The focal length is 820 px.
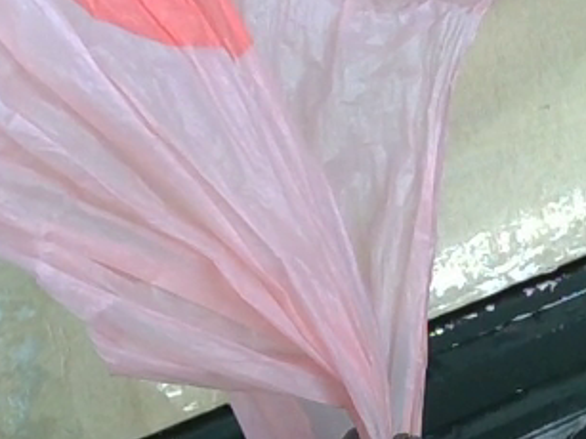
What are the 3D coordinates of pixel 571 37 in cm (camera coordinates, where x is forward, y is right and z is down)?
(31.9, 11.0, -7.2)

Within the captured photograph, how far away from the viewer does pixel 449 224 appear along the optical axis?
31.8 cm

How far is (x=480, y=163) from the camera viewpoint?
12.51 inches

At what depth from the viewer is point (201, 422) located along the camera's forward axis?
12.13 inches

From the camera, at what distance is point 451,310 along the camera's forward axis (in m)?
0.32

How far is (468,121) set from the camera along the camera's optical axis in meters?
0.32

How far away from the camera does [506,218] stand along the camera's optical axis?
32.2 cm

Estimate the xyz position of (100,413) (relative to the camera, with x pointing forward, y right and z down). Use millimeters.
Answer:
(303, -68, 70)

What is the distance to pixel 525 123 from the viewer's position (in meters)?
0.32

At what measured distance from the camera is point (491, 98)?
0.32 meters

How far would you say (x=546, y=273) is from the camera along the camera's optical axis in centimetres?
32.6

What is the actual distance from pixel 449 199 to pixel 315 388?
0.602 feet

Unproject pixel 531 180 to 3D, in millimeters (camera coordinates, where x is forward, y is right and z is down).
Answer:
(322, 96, -16)
